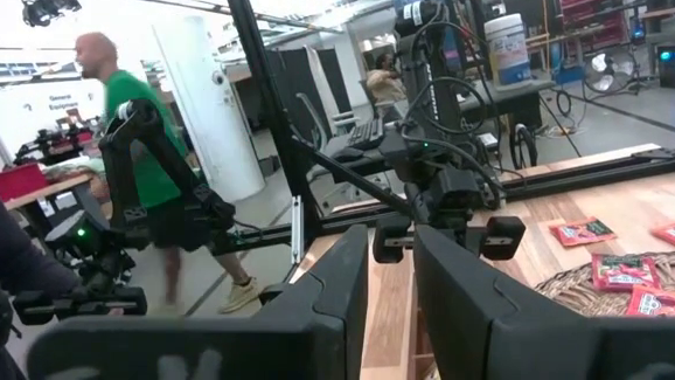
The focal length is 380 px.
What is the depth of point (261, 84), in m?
0.782
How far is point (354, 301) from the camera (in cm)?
7.0
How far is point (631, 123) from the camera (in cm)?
342.1
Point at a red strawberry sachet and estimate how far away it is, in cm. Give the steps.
Pixel: (587, 232)
Edge pixels: (556, 237), (608, 227)
Span in pixels = sqrt((608 - 556)**2 + (237 - 227)**2) = 53 px
True span ~ 7.7 cm
Depth = focal length * true span / span in pixels = 380 * 7.7 / 53 = 55.2 cm
